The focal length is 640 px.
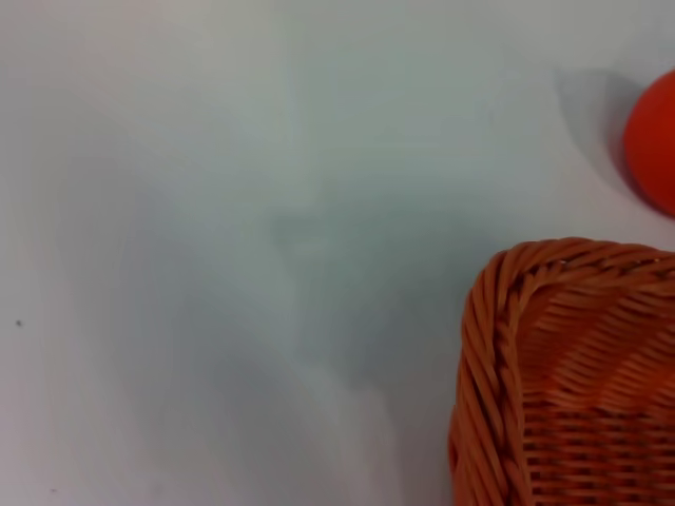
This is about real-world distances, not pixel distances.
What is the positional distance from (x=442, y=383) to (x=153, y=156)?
0.501ft

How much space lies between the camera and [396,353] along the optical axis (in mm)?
261

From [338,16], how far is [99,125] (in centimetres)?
13.0

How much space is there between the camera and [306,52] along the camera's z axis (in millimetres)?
311

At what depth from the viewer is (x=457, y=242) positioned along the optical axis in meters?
0.28

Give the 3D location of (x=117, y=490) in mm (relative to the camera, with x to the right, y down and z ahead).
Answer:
(-73, 81, 224)

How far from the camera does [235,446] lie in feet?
0.78

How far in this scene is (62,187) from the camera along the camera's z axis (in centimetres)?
25.9

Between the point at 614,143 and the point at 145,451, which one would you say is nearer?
the point at 145,451

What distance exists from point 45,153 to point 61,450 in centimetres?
11.8

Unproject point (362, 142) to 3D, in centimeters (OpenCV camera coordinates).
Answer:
(1.5, -5.2, 29.6)

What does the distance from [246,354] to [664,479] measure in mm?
170

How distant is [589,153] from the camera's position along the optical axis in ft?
1.03

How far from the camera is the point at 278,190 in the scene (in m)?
0.28

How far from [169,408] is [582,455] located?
0.523 feet

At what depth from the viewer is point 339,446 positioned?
24.3 centimetres

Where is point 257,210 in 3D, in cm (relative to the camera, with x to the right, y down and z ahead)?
(-3.1, -1.9, 27.3)

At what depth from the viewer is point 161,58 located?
0.958 feet

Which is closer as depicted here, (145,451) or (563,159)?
(145,451)

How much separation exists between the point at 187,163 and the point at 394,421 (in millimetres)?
137
